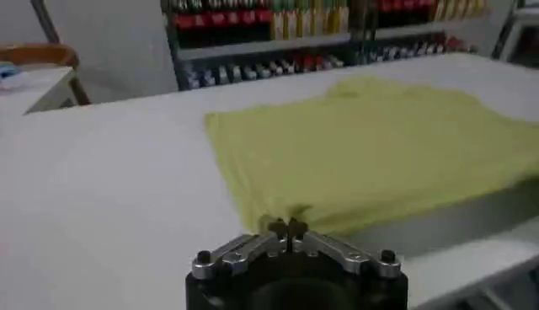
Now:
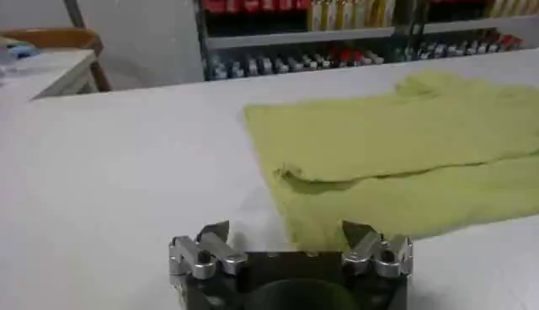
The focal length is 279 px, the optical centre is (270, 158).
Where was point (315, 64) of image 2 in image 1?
[281, 69]
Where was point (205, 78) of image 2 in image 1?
[179, 87]
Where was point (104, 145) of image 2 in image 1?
[91, 147]
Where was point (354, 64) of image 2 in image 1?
[317, 68]
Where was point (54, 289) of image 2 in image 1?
[66, 239]
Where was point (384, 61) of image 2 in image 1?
[344, 64]
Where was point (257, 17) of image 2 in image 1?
[224, 29]
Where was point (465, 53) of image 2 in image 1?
[415, 54]
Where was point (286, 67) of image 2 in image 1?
[254, 74]
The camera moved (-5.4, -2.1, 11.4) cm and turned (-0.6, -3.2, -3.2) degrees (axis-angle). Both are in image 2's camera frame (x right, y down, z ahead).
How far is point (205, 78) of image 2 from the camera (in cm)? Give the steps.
Same point in image 1: (179, 87)
Lens distortion: small
Without the rotation = (179, 87) rotated by (0.6, 3.2, 3.2) degrees = (200, 81)
Parallax in x = 200 - 205 = -5 px, too small to triangulate
Depth by eye ≈ 115.8 cm
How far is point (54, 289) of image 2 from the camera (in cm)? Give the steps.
Same point in image 1: (66, 239)
Lens distortion: small
Without the rotation = (66, 239) rotated by (0.6, 3.2, 3.2) degrees = (86, 222)
Parallax in y = 222 - 289 = -67 px
Pixels from centre = 222 - 158 = 64 px
Depth = (focal length * move down - pixels from centre * move ahead) / parallax = (279 * (-2.1) - 64 * 11.4) / (-67) = (-585.9 - 729.6) / (-67) = -1315.5 / (-67) = 19.6 cm
